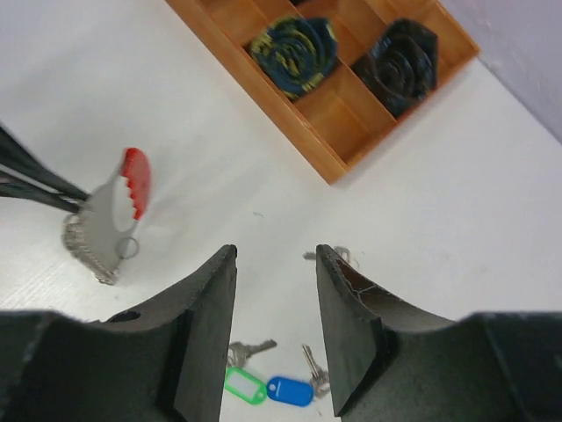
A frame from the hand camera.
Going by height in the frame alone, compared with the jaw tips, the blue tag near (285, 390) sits lower.
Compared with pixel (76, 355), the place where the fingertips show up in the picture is higher.
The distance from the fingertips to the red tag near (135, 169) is 15.7 centimeters.
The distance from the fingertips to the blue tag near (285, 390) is 24.0 centimeters.
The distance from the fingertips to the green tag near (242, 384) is 23.0 centimeters.
